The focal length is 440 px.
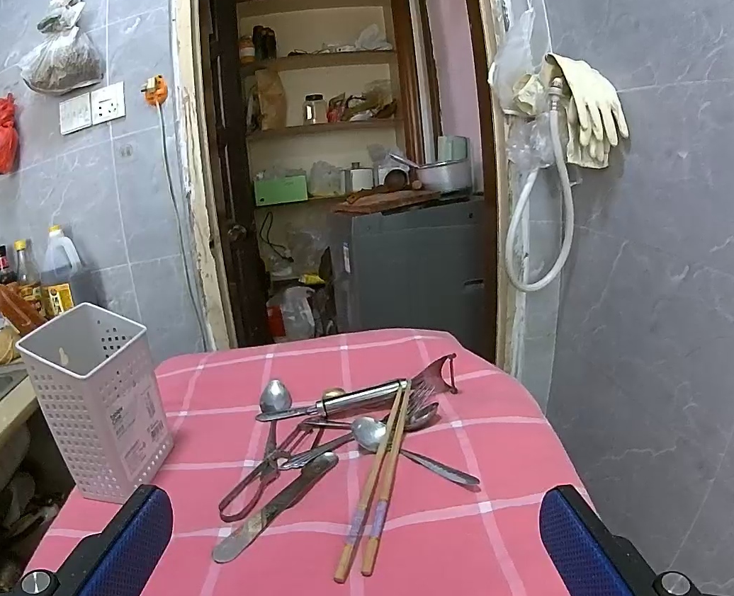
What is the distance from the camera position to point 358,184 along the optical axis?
2098 millimetres

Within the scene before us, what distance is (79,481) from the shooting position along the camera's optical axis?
1.057 ft

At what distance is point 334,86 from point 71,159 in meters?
1.59

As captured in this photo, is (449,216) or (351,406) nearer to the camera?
(351,406)

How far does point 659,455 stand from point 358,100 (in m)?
2.03

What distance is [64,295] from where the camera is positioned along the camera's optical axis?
78.2cm

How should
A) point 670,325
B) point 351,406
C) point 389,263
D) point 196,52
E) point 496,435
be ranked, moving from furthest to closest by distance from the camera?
1. point 389,263
2. point 196,52
3. point 670,325
4. point 351,406
5. point 496,435

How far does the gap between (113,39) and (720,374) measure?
133.0cm

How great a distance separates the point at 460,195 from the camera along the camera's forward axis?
4.597ft

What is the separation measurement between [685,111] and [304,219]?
1.81 m

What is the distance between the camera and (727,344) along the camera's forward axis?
1.595 ft

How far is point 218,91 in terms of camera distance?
152.0cm

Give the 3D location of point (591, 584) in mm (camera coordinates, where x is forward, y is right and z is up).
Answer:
(67, 48, -57)

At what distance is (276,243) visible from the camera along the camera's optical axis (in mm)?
2157

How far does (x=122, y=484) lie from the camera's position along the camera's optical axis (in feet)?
1.05

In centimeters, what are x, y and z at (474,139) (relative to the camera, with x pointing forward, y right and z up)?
(153.4, 40.0, 60.4)

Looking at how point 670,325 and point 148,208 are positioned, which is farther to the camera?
point 148,208
